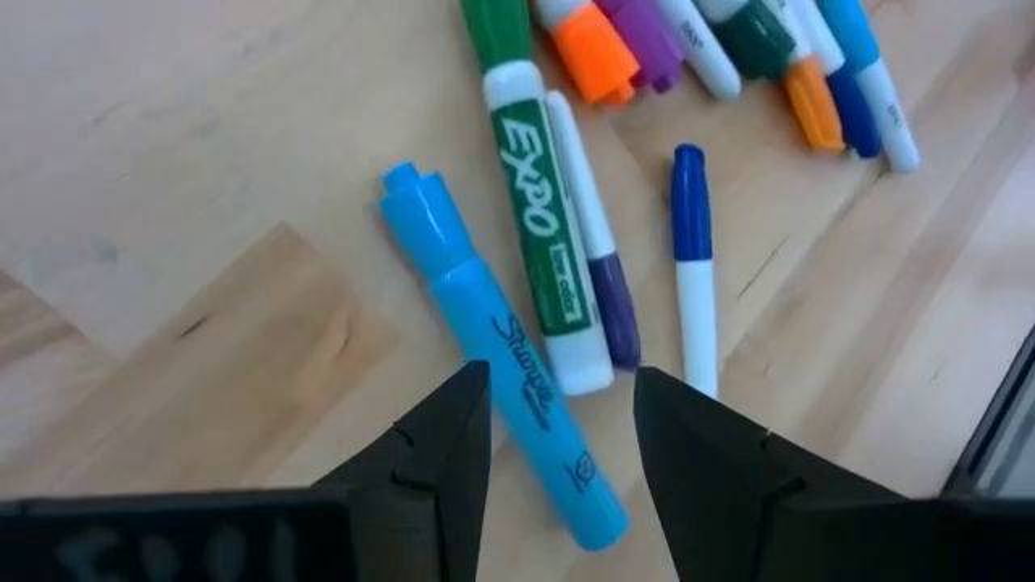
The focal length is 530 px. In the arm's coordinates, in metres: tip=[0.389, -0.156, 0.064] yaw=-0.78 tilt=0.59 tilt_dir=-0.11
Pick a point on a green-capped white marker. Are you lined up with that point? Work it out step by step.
Green-capped white marker: at (576, 380)
Going straight down, the gripper lands at: (505, 369)
Error right in the image ≈ 0.022 m
Error up in the image ≈ -0.005 m
Image right, in the arm's axes = (cos(yaw), sin(yaw)) = (cos(-0.78), sin(-0.78)) = (0.711, -0.703)
Image up, in the arm's axes = (-sin(yaw), cos(yaw)) = (0.703, 0.711)
Move = error right × image right + error up × image up = 0.022 × (0.711, -0.703) + (-0.005) × (0.703, 0.711) = (0.012, -0.019) m
New position = tip + move = (0.389, -0.156) + (0.012, -0.019) = (0.401, -0.175) m
Length of the move = √(0.012² + (-0.019)²) = 0.022 m
Lined up (within 0.02 m)? 0.022 ≥ 0.02, so no
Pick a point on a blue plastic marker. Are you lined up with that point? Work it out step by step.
Blue plastic marker: at (418, 209)
Going straight down, the gripper lands at: (505, 369)
Error right in the image ≈ -0.022 m
Error up in the image ≈ 0.040 m
Image right, in the arm's axes = (cos(yaw), sin(yaw)) = (cos(-0.78), sin(-0.78)) = (0.711, -0.703)
Image up, in the arm's axes = (-sin(yaw), cos(yaw)) = (0.703, 0.711)
Move = error right × image right + error up × image up = -0.022 × (0.711, -0.703) + 0.040 × (0.703, 0.711) = (0.012, 0.044) m
New position = tip + move = (0.389, -0.156) + (0.012, 0.044) = (0.401, -0.112) m
Length of the move = √(0.012² + 0.044²) = 0.046 m
Lined up (within 0.02 m)? 0.046 ≥ 0.02, so no
